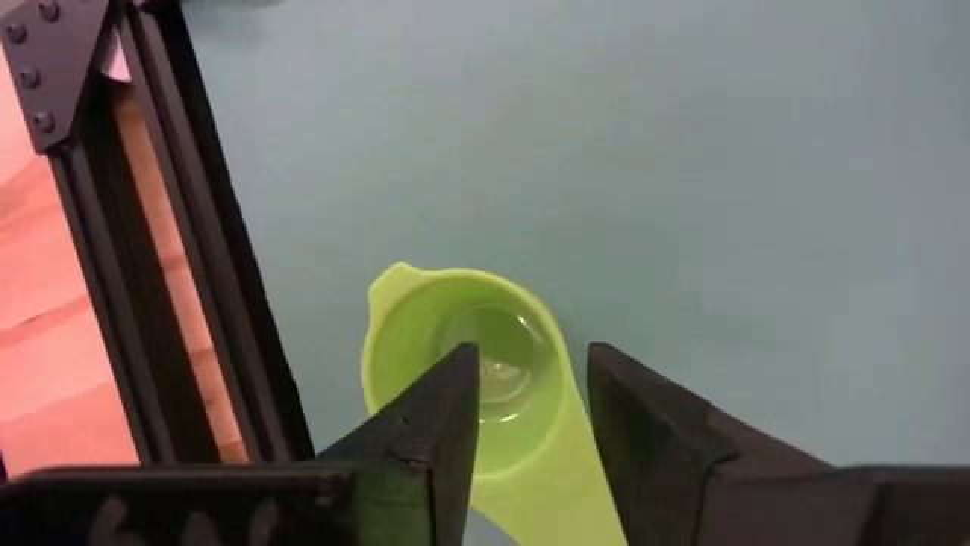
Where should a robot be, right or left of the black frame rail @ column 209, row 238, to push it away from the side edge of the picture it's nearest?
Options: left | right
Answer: left
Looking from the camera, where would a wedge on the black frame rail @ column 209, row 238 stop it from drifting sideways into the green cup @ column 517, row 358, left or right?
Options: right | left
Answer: right
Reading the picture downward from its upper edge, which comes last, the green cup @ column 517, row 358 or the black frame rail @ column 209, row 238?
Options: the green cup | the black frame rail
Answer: the green cup
